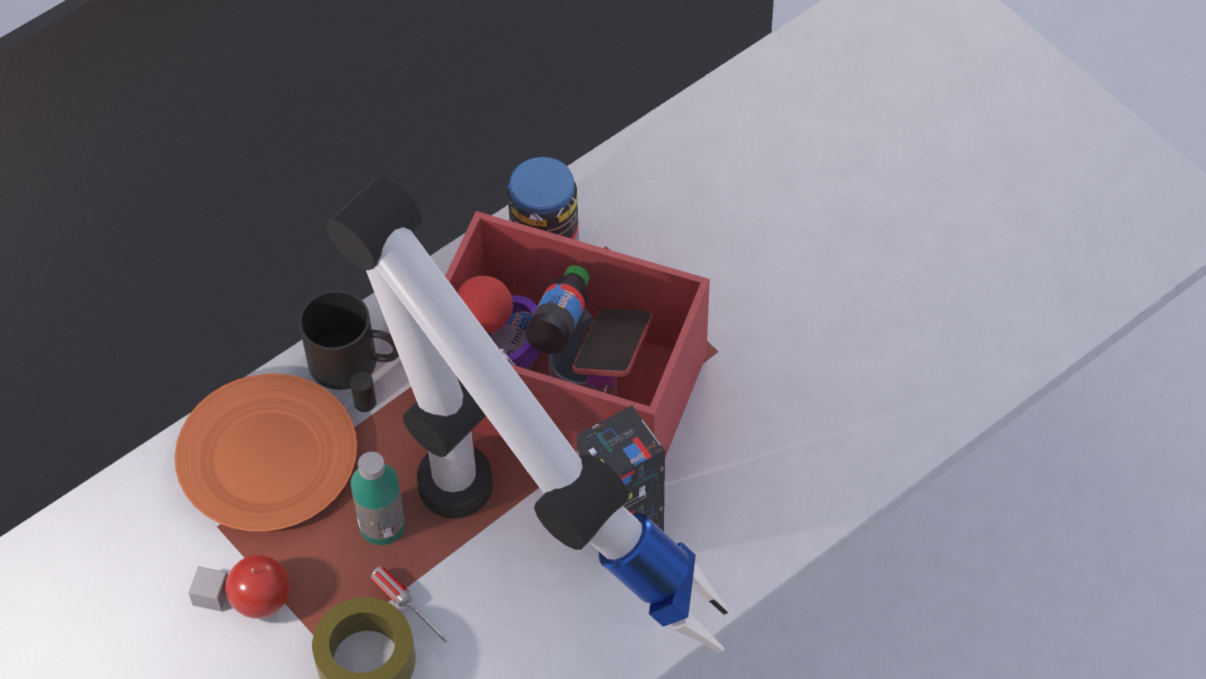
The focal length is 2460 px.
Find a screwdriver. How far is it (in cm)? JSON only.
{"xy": [397, 592], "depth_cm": 288.4}
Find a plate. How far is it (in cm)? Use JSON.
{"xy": [265, 452], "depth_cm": 300.9}
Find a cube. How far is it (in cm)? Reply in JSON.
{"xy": [208, 588], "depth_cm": 287.4}
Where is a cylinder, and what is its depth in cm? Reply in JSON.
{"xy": [363, 391], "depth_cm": 300.3}
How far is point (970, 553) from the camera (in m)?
3.918
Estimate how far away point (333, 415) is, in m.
3.023
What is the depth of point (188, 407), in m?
3.617
